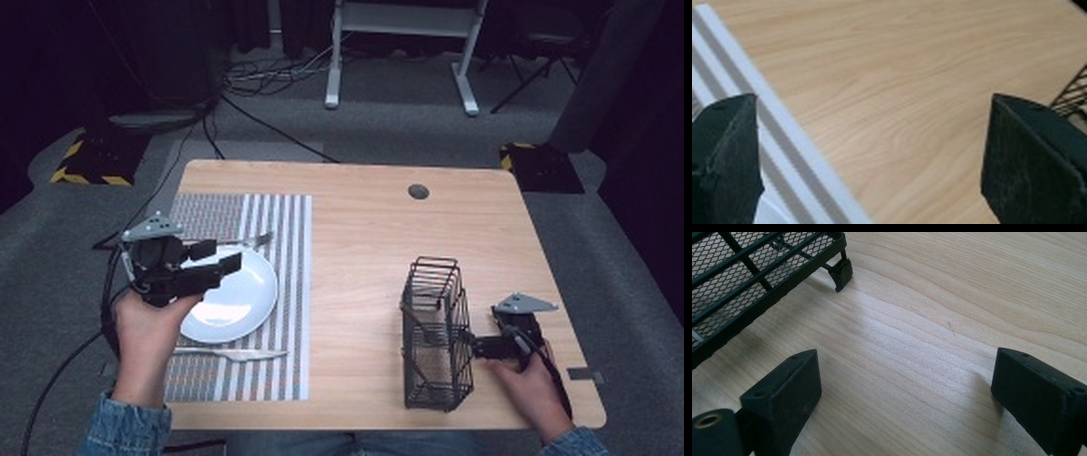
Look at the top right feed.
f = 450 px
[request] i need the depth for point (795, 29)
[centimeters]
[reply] The camera is 44.4 cm from point (795, 29).
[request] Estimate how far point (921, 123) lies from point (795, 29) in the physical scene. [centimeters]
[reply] The distance is about 15.5 cm.
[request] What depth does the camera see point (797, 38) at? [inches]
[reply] It's roughly 17.1 in from the lens.
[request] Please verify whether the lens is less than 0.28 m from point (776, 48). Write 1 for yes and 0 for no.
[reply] 0
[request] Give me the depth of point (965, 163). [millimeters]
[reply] Point (965, 163) sits about 400 mm away.
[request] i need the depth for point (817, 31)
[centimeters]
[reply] The camera is 45.3 cm from point (817, 31).
